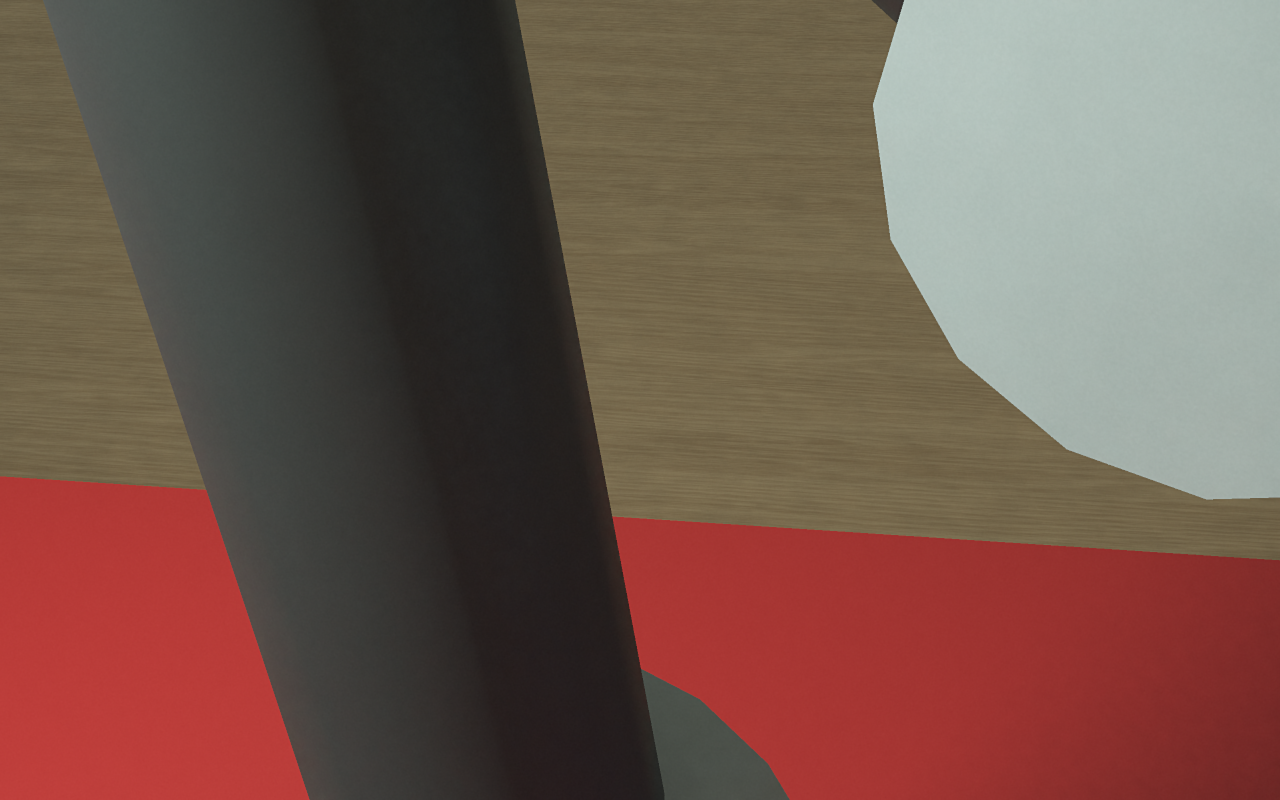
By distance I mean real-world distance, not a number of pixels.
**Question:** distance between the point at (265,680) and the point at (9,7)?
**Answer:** 3.38 meters

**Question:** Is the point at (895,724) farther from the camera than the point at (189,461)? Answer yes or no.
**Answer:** no

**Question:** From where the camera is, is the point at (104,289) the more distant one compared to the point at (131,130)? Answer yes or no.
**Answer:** yes

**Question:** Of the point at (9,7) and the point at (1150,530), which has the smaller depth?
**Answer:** the point at (1150,530)

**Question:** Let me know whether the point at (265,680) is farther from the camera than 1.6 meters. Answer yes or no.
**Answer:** no

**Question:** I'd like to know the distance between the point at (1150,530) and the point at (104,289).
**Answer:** 1.65 meters

